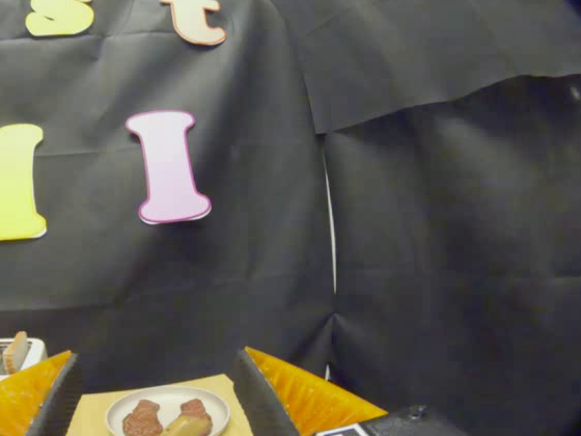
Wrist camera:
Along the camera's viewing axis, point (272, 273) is 32 inches out.
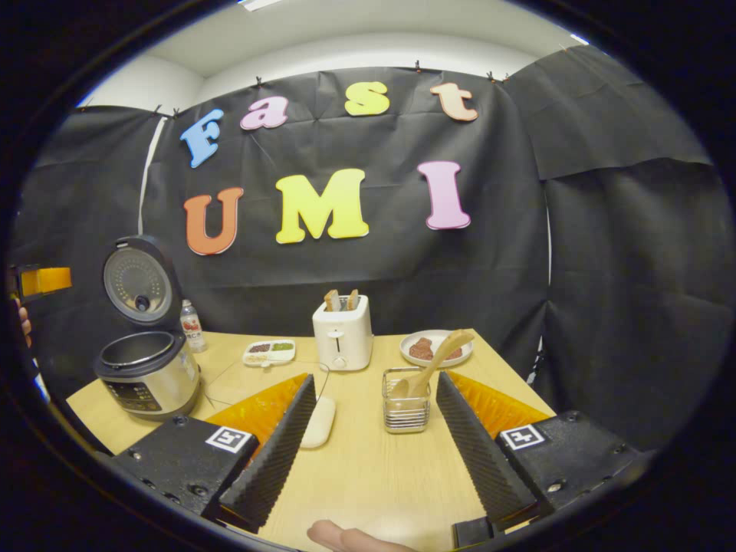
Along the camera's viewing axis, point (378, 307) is 35 inches out.
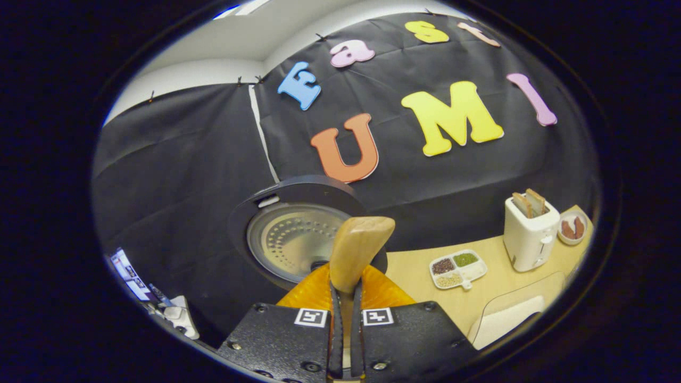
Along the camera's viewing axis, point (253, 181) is 30 inches out.
